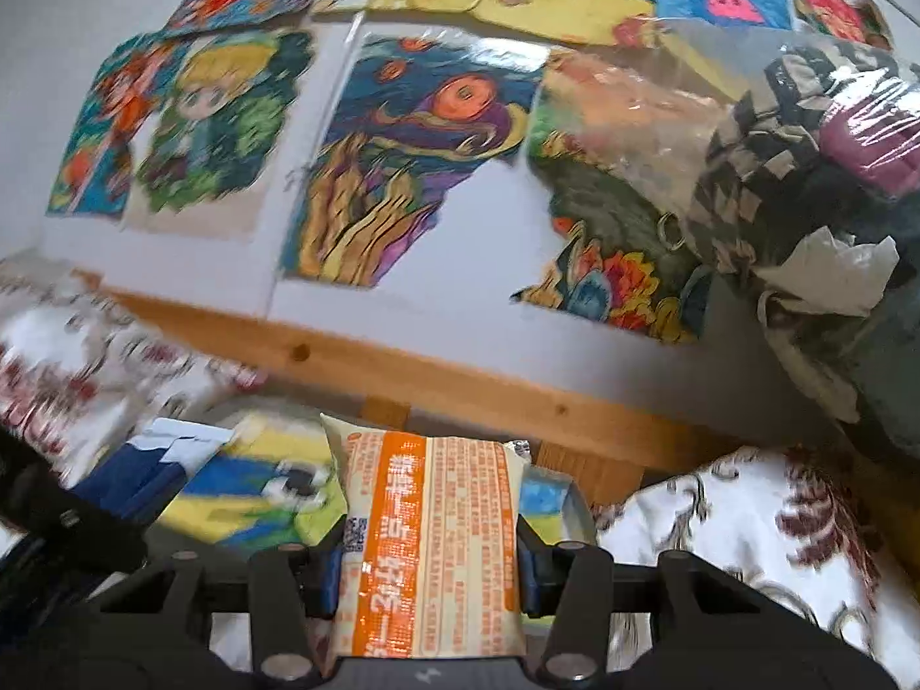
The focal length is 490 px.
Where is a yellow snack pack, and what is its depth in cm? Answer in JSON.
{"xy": [430, 578], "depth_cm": 10.6}
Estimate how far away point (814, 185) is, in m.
0.24
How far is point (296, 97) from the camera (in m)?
0.57
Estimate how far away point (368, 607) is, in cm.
10.0
